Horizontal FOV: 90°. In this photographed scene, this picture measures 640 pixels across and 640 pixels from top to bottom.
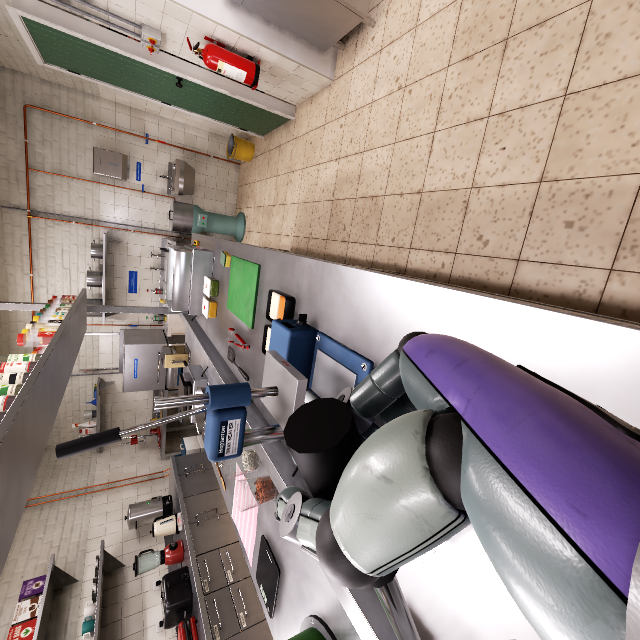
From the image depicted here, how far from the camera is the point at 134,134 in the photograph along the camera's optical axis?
3851mm

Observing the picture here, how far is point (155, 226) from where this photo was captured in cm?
424.6

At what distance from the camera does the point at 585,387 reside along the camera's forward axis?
391mm

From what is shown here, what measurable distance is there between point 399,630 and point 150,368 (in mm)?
4416

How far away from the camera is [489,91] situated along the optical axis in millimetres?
1435

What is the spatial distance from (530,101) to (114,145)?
4.33 meters

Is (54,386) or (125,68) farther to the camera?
(125,68)

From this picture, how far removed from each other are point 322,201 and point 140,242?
2.86 meters

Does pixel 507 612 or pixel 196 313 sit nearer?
pixel 507 612

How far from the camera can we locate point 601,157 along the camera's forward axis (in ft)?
3.58

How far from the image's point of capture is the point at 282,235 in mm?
3293

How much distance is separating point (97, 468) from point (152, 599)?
2.01 meters

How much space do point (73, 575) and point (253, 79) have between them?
4.45m

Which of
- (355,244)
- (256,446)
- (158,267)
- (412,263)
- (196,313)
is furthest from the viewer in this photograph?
(158,267)

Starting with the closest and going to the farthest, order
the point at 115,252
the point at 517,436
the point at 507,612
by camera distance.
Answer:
1. the point at 517,436
2. the point at 507,612
3. the point at 115,252

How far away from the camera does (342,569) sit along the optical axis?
88 mm

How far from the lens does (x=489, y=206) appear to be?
1.43 m

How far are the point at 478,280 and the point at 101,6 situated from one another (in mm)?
2871

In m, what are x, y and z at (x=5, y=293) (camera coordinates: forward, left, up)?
(3.674, 3.616, 0.305)

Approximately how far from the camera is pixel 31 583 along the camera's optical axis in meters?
2.60

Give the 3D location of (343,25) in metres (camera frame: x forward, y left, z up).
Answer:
(2.099, -0.154, 1.934)

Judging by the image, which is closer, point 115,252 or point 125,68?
point 125,68

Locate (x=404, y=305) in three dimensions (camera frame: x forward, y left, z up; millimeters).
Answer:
(645, -170, 29)
